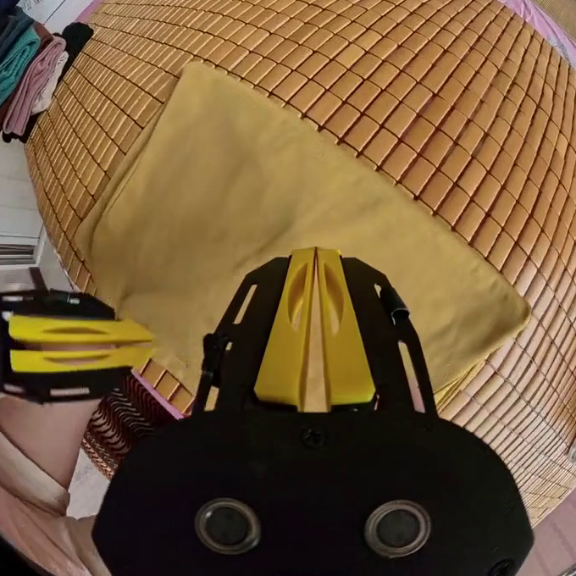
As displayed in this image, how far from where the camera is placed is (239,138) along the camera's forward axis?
0.201 m

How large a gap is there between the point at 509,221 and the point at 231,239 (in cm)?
27.8

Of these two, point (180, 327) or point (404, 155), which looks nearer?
point (404, 155)

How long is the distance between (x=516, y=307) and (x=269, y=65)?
0.374m

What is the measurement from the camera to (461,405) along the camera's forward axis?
0.197 meters

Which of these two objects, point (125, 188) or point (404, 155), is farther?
point (125, 188)

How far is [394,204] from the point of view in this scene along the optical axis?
0.186 m

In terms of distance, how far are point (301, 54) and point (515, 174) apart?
27.1 centimetres

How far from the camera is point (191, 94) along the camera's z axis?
0.661ft

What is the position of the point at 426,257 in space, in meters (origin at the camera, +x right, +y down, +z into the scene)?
(0.123, -0.025, 0.187)

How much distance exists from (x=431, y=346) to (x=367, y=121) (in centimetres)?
22.3

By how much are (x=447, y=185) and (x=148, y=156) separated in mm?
319

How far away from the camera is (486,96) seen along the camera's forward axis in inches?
5.65

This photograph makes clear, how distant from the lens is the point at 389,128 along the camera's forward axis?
6.95 inches

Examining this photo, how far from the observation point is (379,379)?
0.206 ft

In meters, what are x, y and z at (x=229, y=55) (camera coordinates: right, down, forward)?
(-0.081, -0.267, 0.190)

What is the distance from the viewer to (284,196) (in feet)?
0.663

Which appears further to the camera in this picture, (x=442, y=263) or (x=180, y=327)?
(x=180, y=327)

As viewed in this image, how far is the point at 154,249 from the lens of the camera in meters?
0.231

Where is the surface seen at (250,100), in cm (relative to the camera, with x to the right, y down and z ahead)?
(-4.5, -18.9, 19.4)

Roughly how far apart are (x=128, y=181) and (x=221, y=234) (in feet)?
0.483
